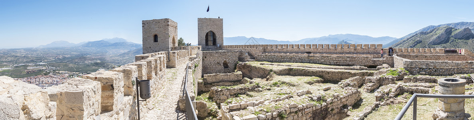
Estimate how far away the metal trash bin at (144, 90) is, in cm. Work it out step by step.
Opposite edges: (144, 79), (145, 99)
Physical span ≈ 37.0 cm
Span in pixels = sqrt((145 - 144)^2 + (99 - 79)^2) = 20 px
Focal length ≈ 250 px
Depth = focal length * physical span / span in pixels = 250 * 37.0 / 20 = 462.5 cm
